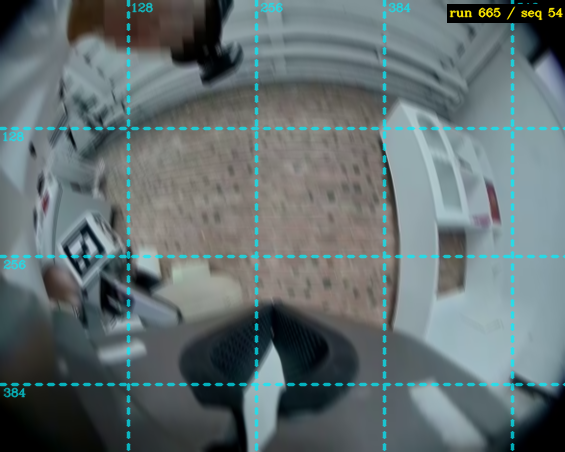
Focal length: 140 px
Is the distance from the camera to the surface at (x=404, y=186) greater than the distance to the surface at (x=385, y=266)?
no
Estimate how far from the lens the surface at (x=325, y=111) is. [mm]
It's 863 millimetres away.
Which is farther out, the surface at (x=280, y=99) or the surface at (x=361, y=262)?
It's the surface at (x=280, y=99).
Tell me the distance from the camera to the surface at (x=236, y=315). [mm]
80 millimetres.
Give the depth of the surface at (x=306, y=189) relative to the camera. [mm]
The camera is 789 millimetres from the surface at (x=306, y=189).
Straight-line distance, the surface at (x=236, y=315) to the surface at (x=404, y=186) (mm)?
It's about 894 millimetres.
